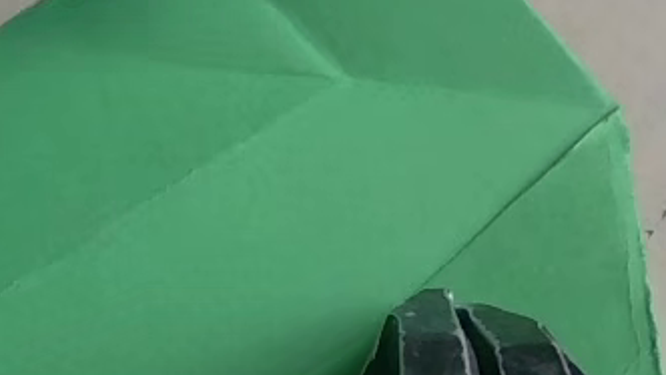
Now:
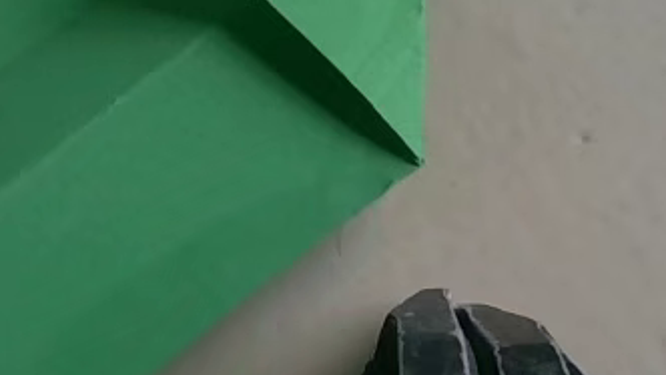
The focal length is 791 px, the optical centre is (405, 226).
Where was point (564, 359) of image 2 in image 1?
on the gripper
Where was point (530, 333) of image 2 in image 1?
on the gripper
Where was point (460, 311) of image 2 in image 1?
on the gripper
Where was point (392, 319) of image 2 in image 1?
on the gripper
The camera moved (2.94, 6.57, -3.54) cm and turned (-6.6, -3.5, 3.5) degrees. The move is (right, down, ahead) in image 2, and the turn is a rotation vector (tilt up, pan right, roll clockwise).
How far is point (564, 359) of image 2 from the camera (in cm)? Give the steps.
Match in image 1: it moves with the camera, so can't triangulate
Estimated depth ≈ 7.7 cm
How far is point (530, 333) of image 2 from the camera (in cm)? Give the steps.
Match in image 1: it moves with the camera, so can't triangulate
Estimated depth ≈ 8.2 cm
